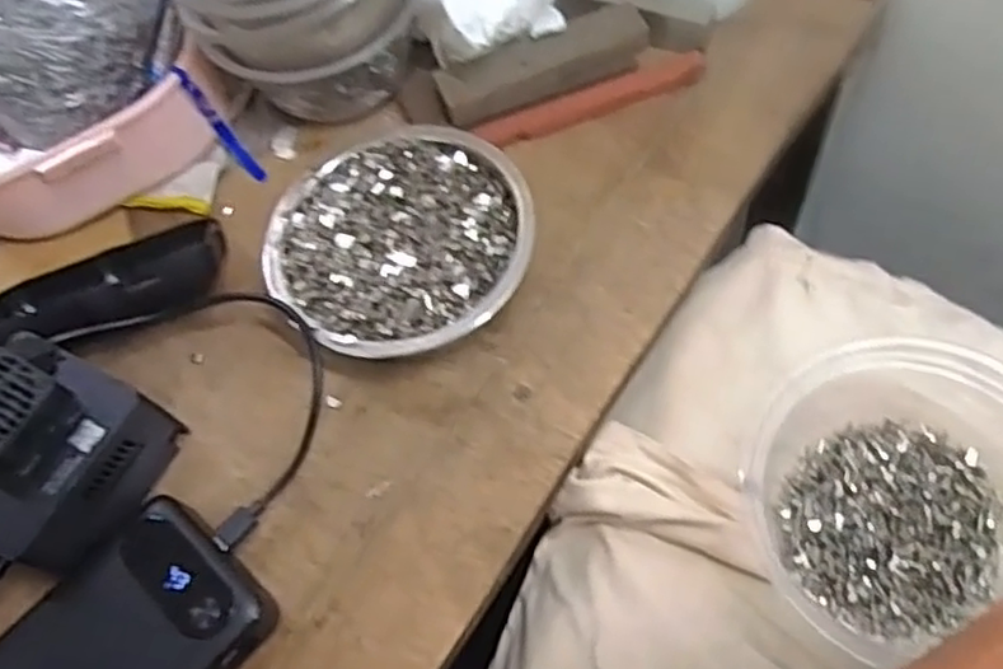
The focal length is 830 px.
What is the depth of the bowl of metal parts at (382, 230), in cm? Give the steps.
Endpoints: (262, 243), (533, 243)
True span ≈ 12.8 cm
Apparent span = 533 - 262 = 271 px
Depth = focal length · true span / apparent span = 830 · 12.8 / 271 = 39.2 cm
